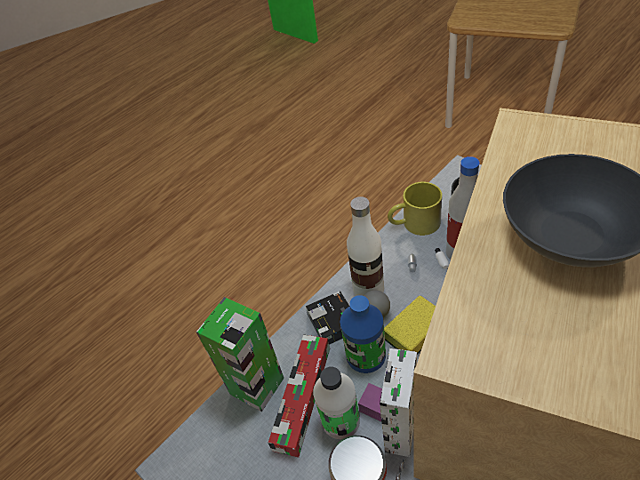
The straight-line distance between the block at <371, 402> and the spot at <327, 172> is 1.51 m.
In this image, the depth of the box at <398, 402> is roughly 0.72 m.
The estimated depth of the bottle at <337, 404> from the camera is 0.79 m.
